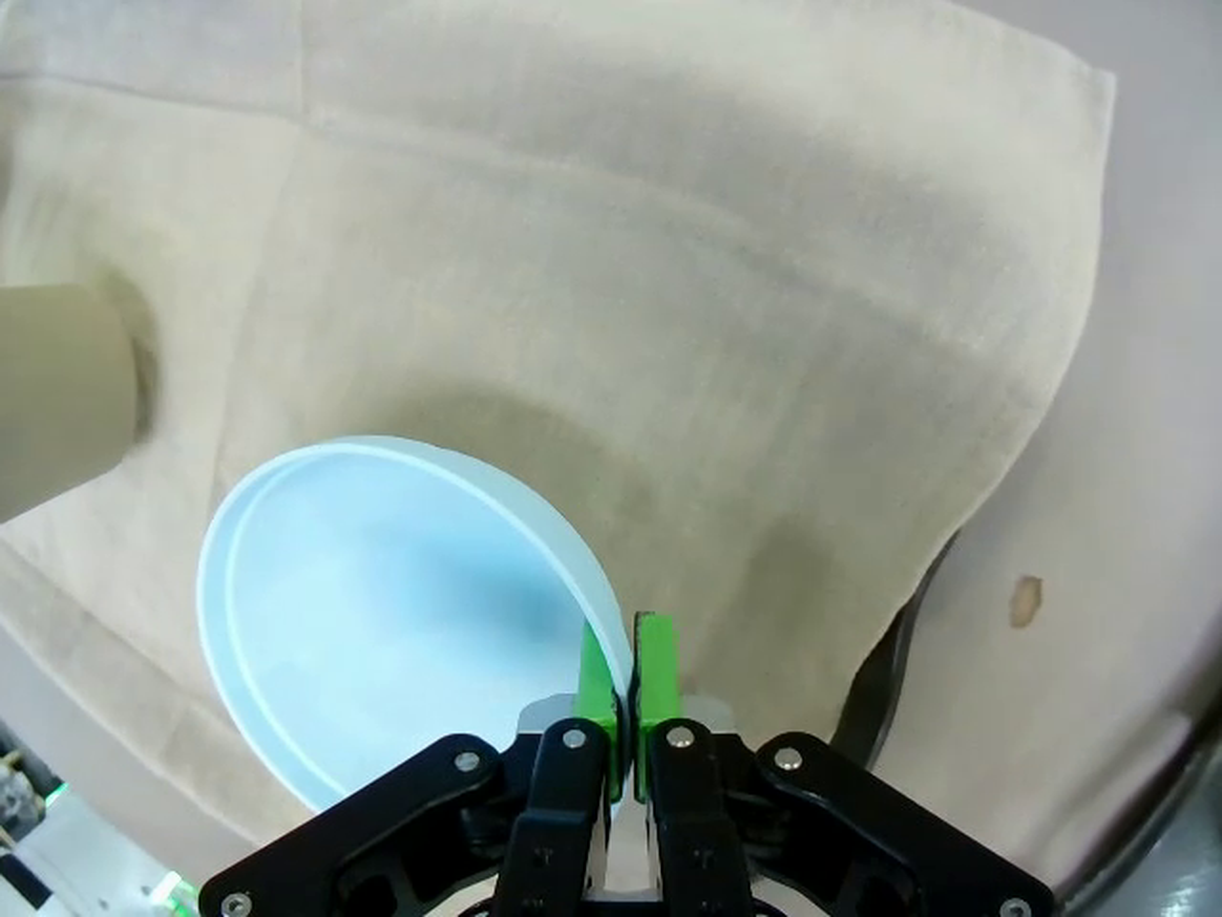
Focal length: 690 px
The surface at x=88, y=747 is 0 cm above the work surface.
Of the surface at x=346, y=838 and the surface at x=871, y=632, the surface at x=871, y=632 is lower.
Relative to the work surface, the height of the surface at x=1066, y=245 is 2 cm.
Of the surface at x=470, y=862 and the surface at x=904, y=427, the surface at x=470, y=862 is higher.
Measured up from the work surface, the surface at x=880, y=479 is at 2 cm.
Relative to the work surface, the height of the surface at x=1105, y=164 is 0 cm.
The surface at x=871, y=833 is 9 cm above the work surface.
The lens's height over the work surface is 17 cm.
